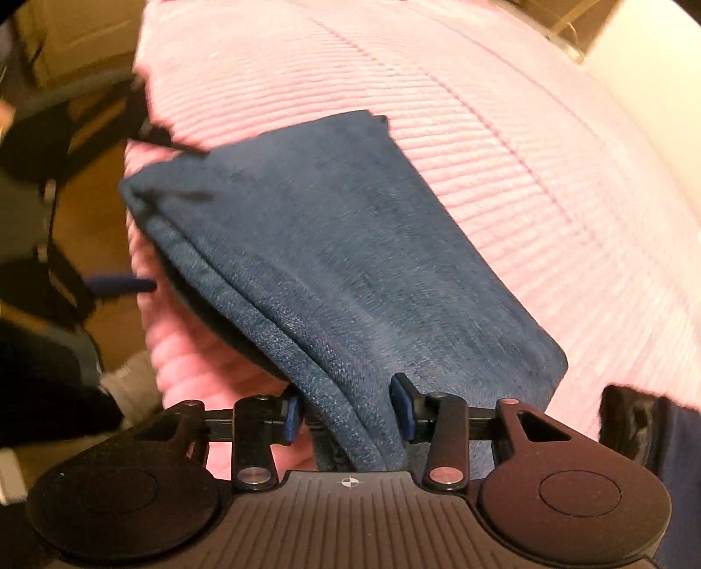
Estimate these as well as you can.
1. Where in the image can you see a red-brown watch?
Not in frame.
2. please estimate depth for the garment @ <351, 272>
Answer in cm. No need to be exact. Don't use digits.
Twenty centimetres.
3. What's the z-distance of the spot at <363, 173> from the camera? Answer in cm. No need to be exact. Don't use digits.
Twenty-seven centimetres.
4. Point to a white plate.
No white plate in this image.
